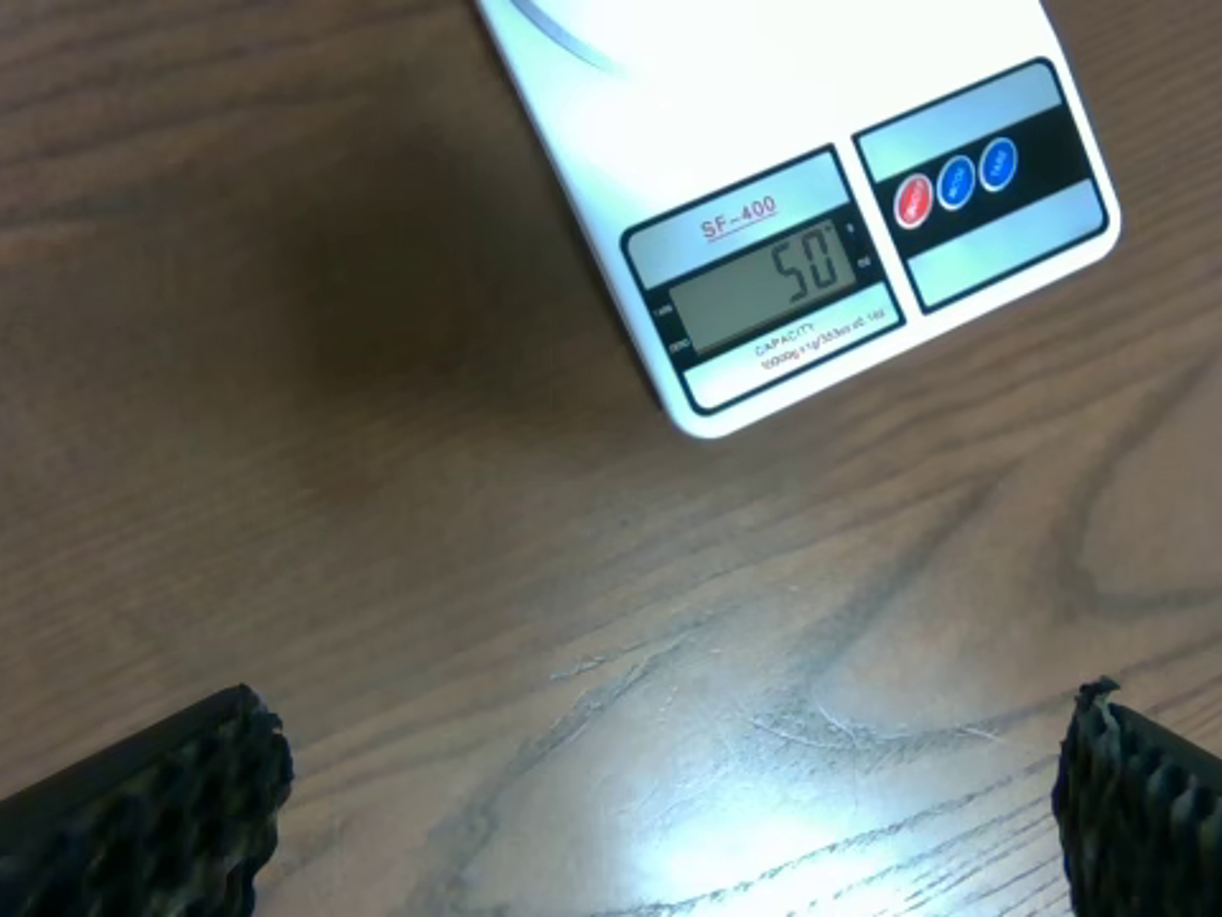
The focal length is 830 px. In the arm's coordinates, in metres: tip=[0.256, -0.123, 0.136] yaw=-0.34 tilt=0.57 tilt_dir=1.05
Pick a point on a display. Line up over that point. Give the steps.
Display: pixel (787, 276)
Going straight down, the gripper lands at: (615, 626)
Offset right in the picture ≈ 0.045 m
Offset up in the picture ≈ 0.099 m
Picture right, in the arm's axes = (cos(yaw), sin(yaw)) = (cos(-0.34), sin(-0.34)) = (0.943, -0.333)
Picture up, in the arm's axes = (-sin(yaw), cos(yaw)) = (0.333, 0.943)
Move = offset right * picture right + offset up * picture up = 0.045 * (0.943, -0.333) + 0.099 * (0.333, 0.943) = (0.075, 0.078) m
Target = tip + move = (0.256, -0.123) + (0.075, 0.078) = (0.331, -0.045) m
Length of the move = sqrt(0.075^2 + 0.078^2) = 0.108 m
Lined up before moving (within 0.02 m)? 0.108 >= 0.02, so no
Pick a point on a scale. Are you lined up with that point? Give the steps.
Scale: pixel (828, 156)
Going straight down, the gripper lands at: (615, 626)
Offset right in the picture ≈ 0.055 m
Offset up in the picture ≈ 0.132 m
Picture right, in the arm's axes = (cos(yaw), sin(yaw)) = (cos(-0.34), sin(-0.34)) = (0.943, -0.333)
Picture up, in the arm's axes = (-sin(yaw), cos(yaw)) = (0.333, 0.943)
Move = offset right * picture right + offset up * picture up = 0.055 * (0.943, -0.333) + 0.132 * (0.333, 0.943) = (0.096, 0.106) m
Target = tip + move = (0.256, -0.123) + (0.096, 0.106) = (0.352, -0.017) m
Length of the move = sqrt(0.096^2 + 0.106^2) = 0.143 m
Lined up (within 0.02 m)? 0.143 >= 0.02, so no
